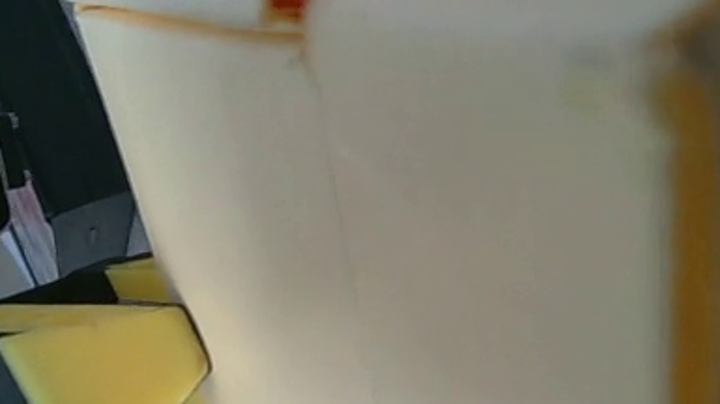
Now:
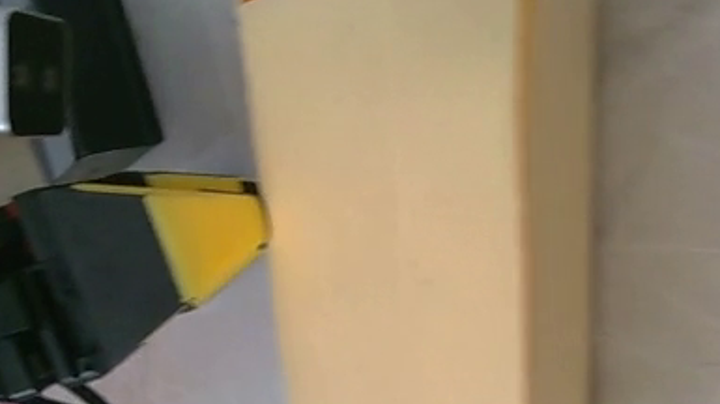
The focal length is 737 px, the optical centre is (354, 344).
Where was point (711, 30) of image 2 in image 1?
out of view
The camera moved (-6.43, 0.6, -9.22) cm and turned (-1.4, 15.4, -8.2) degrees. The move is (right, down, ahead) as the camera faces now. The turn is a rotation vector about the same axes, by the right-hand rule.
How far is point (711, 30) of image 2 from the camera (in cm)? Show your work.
Match in image 1: out of view, so can't triangulate
Estimated depth ≈ 16.4 cm
